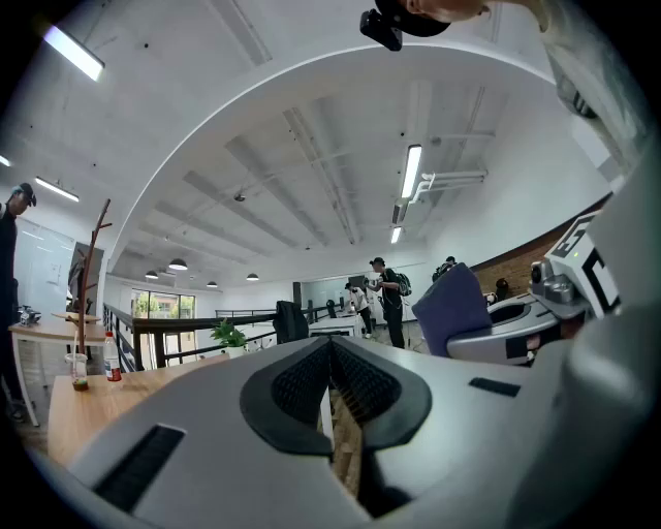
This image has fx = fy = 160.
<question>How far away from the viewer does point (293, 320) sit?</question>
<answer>around 5.7 feet</answer>
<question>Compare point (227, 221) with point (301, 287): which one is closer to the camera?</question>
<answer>point (227, 221)</answer>
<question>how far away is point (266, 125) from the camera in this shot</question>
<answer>around 6.0 feet</answer>
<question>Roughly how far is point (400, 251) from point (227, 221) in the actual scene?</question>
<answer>around 20.0 feet</answer>
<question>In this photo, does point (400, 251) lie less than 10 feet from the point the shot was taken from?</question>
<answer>no</answer>
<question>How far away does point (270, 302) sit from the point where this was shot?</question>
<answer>around 19.3 feet</answer>
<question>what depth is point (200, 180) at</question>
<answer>around 8.5 feet</answer>
